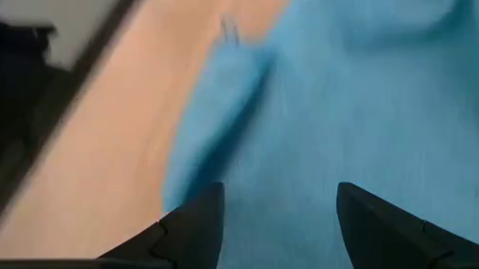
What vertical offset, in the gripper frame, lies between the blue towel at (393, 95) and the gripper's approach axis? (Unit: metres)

Looking through the wrist camera, the vertical separation between the gripper's forward line and the blue towel is 0.023 m up.

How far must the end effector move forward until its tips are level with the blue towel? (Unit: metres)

The approach depth from the fingertips to the blue towel is about 0.055 m.

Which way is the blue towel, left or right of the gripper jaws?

To line up with the blue towel, the gripper must shift right.

